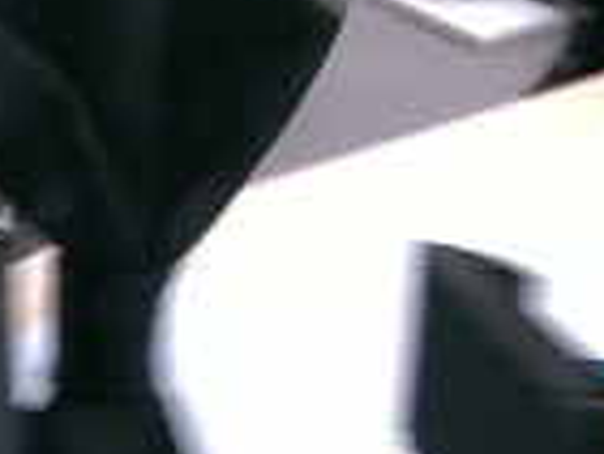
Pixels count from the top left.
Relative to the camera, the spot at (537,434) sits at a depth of 8.4 centimeters.
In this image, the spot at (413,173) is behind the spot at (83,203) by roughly 38.8 centimeters.
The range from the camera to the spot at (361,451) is 32.4 centimeters.
